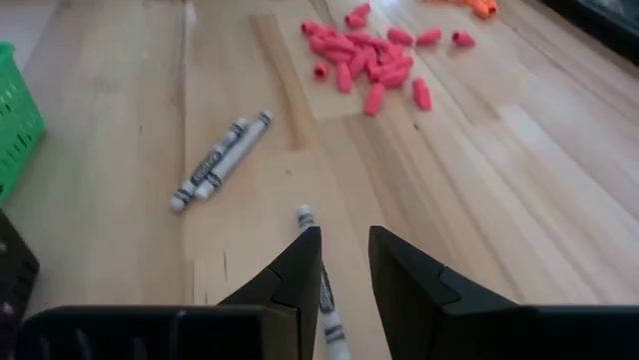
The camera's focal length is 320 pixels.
Looking through the camera, point (347,88) is about 10.2 in away.
Point (149,302) sits 6.2 in from the camera.
In the real scene, point (188,205) and point (84,324) are separated by 6.5 in, point to point.
The camera sees point (188,205) at a depth of 7.6 in.
Point (197,171) lies at roughly 7.9 in from the camera.
